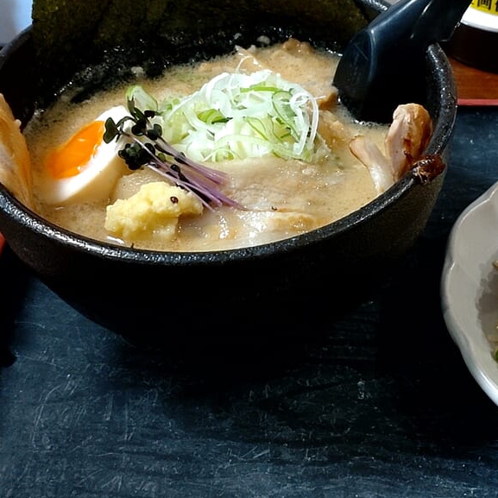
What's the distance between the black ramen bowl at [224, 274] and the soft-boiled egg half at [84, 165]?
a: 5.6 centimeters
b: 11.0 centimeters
b
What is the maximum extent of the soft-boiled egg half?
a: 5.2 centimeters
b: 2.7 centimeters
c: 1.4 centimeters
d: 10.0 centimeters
a
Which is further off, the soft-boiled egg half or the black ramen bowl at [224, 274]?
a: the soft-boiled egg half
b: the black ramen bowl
a
